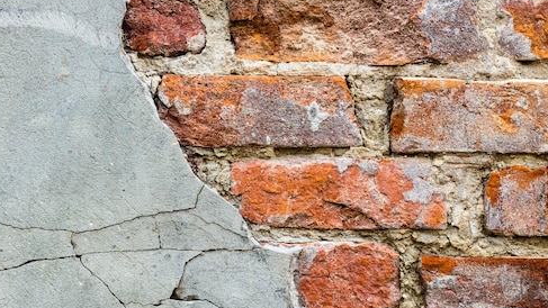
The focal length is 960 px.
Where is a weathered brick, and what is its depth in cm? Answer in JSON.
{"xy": [357, 26], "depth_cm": 102.1}
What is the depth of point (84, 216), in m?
1.007
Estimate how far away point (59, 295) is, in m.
1.008
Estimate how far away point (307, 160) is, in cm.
101.7
